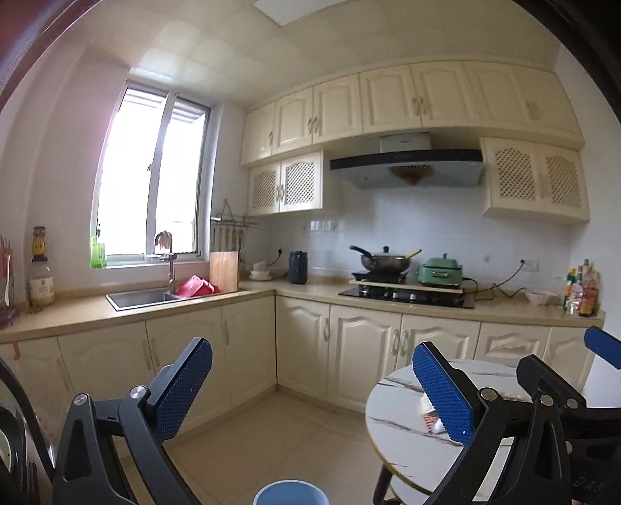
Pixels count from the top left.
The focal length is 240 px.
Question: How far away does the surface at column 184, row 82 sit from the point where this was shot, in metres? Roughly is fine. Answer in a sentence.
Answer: The depth of the surface at column 184, row 82 is 1.4 metres.

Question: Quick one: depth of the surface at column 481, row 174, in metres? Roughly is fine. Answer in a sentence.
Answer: The distance between the lens and the surface at column 481, row 174 is 1.1 metres.

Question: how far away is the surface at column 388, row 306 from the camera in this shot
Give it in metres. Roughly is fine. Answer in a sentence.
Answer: The camera sees the surface at column 388, row 306 at a depth of 1.1 metres.

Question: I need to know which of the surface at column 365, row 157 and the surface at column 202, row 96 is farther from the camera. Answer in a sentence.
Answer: Between the surface at column 365, row 157 and the surface at column 202, row 96, the more distant from the lens is the surface at column 202, row 96.

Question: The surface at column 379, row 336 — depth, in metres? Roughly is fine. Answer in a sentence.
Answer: The distance between the lens and the surface at column 379, row 336 is 1.2 metres.

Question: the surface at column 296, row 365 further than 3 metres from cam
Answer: no

